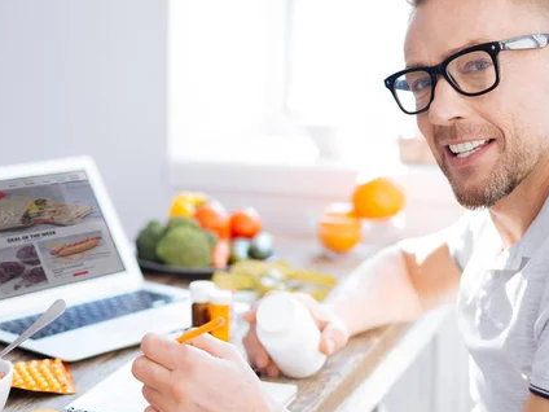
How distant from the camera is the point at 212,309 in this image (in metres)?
1.32

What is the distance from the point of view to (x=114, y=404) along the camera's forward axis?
1102 mm

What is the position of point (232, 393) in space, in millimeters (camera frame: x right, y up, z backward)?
(-46, -207, -994)

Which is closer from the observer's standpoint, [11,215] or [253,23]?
[11,215]

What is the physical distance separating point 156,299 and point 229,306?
0.28 m

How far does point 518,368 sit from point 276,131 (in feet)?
5.80

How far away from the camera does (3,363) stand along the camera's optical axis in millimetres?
1021

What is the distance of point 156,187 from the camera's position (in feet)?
7.94

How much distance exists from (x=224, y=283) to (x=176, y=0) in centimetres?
96

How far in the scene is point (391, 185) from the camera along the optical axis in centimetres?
199

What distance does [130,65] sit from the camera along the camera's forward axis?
2395mm

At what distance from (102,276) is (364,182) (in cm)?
68

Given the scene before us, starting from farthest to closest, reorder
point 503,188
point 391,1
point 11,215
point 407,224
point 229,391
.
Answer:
point 391,1
point 407,224
point 11,215
point 503,188
point 229,391

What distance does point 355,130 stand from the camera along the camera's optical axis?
99.6 inches

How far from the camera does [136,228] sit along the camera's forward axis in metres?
2.47

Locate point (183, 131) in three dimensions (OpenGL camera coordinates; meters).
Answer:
(-0.25, 0.20, -2.44)

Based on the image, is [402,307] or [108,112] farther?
[108,112]

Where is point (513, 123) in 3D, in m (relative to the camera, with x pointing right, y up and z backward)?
(0.31, 0.11, -1.17)

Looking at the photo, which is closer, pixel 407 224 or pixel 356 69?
pixel 407 224

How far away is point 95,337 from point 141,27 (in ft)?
3.92

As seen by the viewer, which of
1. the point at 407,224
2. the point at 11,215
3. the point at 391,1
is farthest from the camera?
the point at 391,1

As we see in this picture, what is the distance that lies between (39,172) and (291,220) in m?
0.87

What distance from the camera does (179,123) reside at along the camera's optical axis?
242cm
